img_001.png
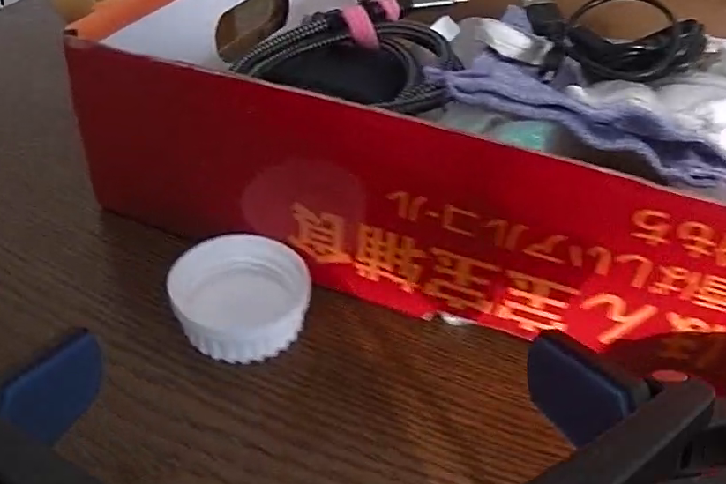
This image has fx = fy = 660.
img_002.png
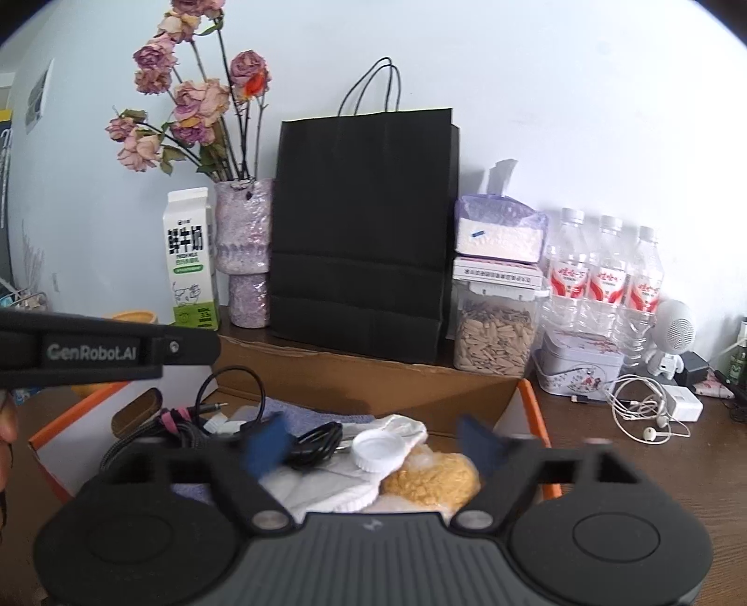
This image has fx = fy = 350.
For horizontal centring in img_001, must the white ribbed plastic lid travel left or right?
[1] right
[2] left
[1] right
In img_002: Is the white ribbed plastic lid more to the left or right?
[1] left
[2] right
[2] right
